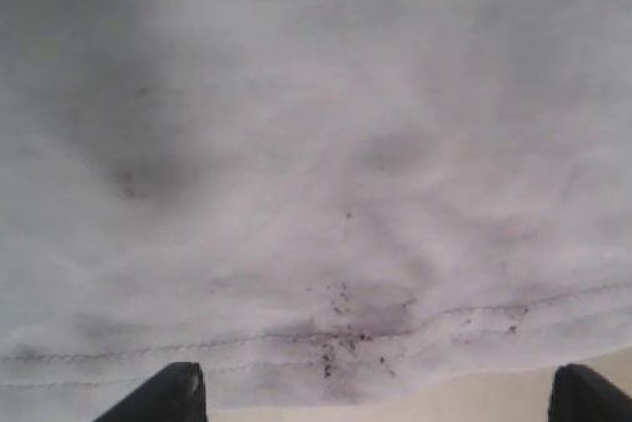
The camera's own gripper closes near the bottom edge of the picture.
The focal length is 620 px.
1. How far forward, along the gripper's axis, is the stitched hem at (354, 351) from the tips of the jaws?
2.2 in.
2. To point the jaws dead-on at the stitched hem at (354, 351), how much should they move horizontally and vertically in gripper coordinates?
0.3 in left, then 0.8 in down.
